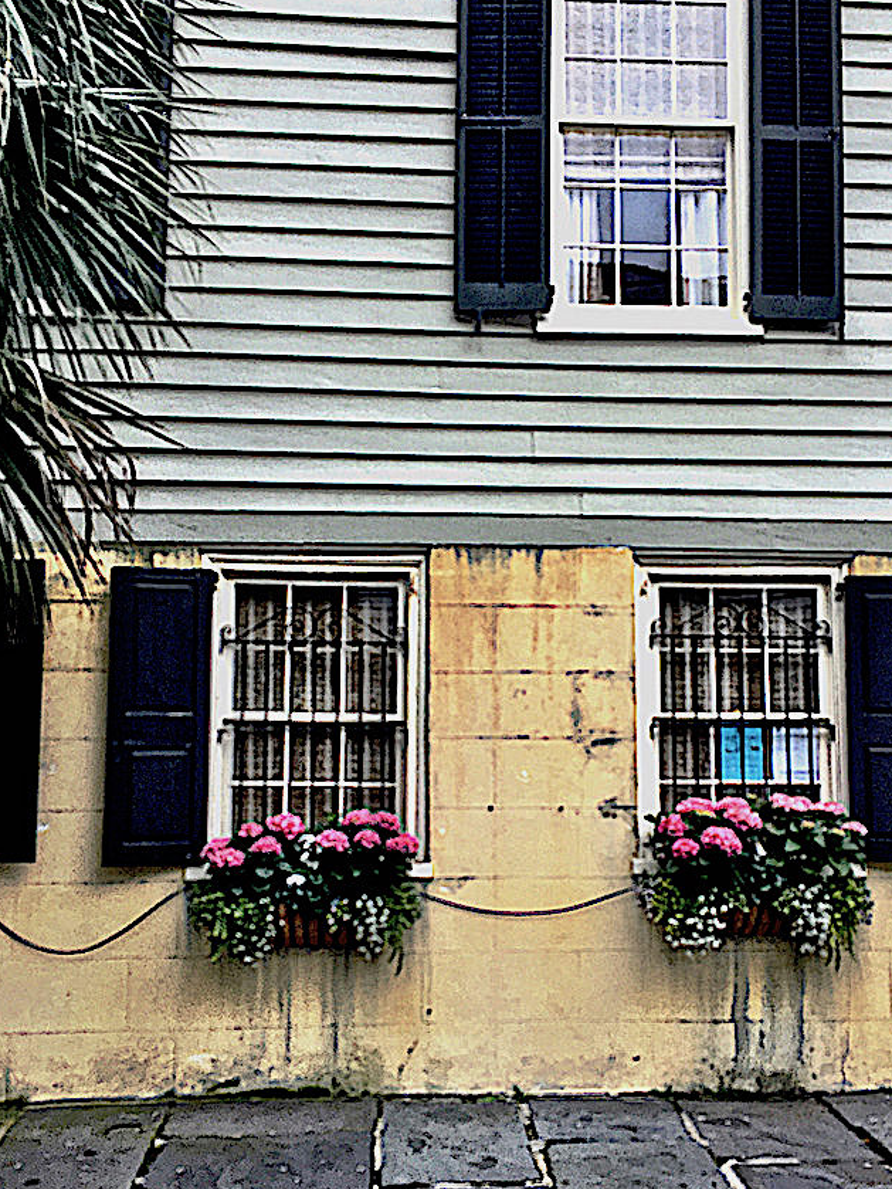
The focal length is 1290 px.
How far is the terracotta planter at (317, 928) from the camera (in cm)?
569.9
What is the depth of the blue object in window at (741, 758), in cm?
612.1
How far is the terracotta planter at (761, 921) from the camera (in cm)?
581.2
